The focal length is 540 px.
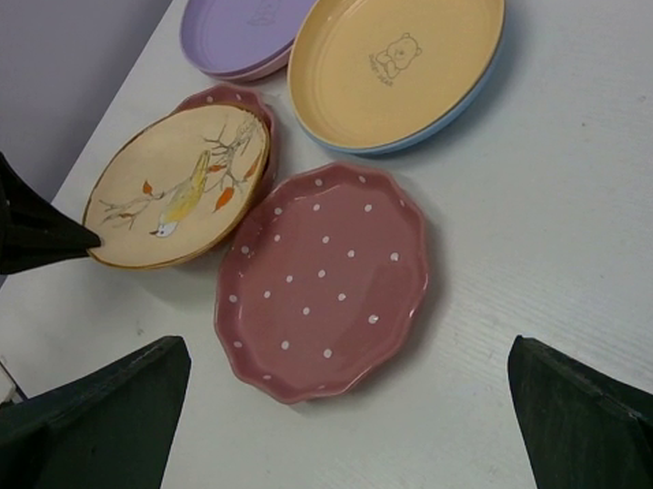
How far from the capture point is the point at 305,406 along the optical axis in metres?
0.40

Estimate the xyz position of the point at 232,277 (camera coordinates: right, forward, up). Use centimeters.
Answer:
(-8.2, 47.4, -3.0)

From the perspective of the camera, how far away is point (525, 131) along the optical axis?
1.292ft

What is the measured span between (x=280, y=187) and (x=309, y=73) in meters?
0.12

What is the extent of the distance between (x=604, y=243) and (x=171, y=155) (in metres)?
0.43

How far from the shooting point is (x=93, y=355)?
554 millimetres

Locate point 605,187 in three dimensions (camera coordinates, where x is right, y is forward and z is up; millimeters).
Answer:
(183, 347, 37)

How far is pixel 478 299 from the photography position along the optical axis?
36.4 centimetres

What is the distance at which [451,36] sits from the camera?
0.45 m

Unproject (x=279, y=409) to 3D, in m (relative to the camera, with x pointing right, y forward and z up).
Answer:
(-0.037, 0.414, -0.128)

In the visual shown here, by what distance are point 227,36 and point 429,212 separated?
0.35 m

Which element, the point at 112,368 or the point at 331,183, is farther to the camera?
the point at 331,183

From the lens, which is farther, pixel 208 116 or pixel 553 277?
pixel 208 116

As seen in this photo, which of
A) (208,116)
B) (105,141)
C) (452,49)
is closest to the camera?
(452,49)

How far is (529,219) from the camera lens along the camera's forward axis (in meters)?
0.37

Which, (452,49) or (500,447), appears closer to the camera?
(500,447)

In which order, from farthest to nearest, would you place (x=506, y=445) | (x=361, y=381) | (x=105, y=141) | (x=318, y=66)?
(x=105, y=141), (x=318, y=66), (x=361, y=381), (x=506, y=445)

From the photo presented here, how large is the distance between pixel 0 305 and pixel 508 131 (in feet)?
2.10

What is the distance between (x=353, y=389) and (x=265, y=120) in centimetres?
26.8

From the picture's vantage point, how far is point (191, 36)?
0.62 metres

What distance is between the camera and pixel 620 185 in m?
0.34

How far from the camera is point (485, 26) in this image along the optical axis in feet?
1.41

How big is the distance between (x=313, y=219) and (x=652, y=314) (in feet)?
0.85
